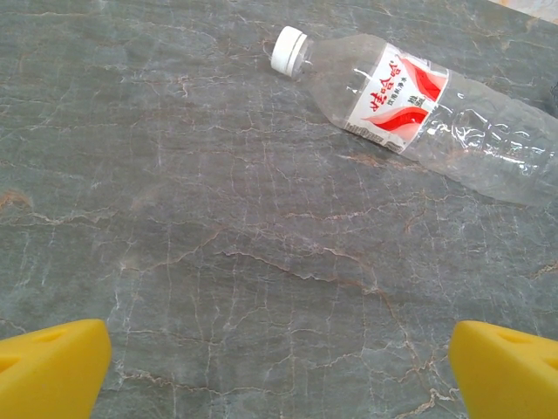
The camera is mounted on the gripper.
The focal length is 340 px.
Q: If someone accidentally deleted half the image and the red-and-white label @ (404,91) vanished, which half went, left or right?
A: right
Q: Which way, left or right, should the robot turn its wrist to bring the white-capped bottle @ (493,143) to the middle of the picture?
A: right
Q: To stop the white-capped bottle @ (493,143) from being pushed sideways into the red-and-white label @ (404,91), which side of the white-capped bottle @ (493,143) should a stopper go on, left or right, as the camera sees it?
A: left
